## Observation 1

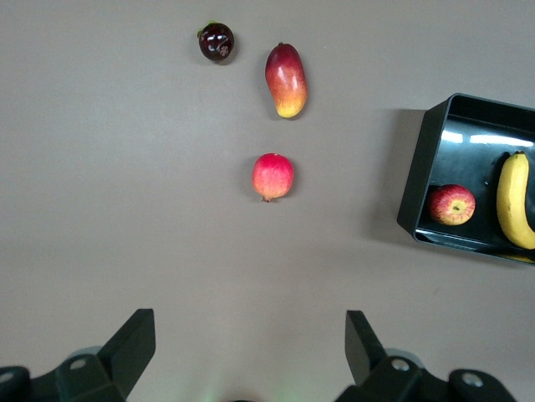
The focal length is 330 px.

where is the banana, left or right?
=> right
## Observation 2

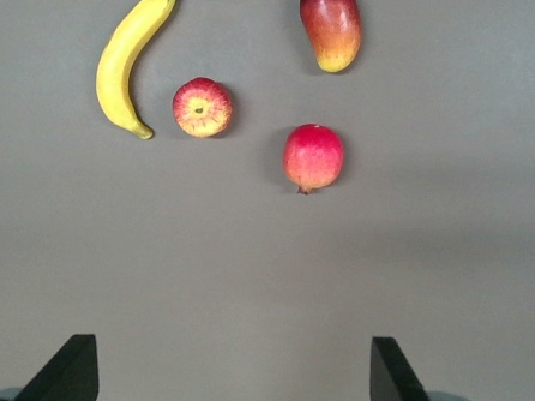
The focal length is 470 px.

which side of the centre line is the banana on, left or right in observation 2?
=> left
